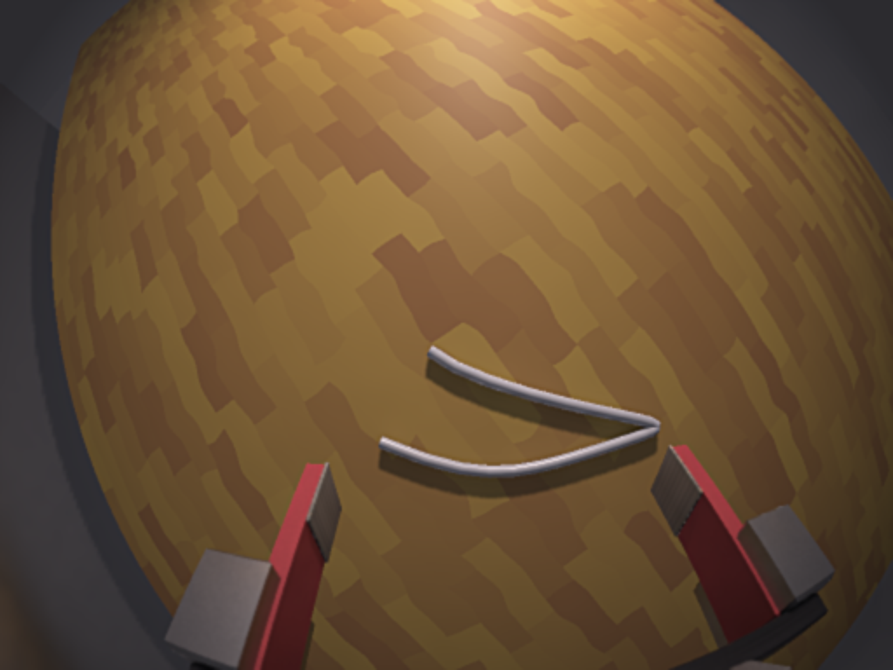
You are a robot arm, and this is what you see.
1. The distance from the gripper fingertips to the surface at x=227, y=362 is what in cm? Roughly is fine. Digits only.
18
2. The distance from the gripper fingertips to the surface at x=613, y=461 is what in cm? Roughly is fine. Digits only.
11
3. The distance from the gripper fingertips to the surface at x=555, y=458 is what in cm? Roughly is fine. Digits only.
9
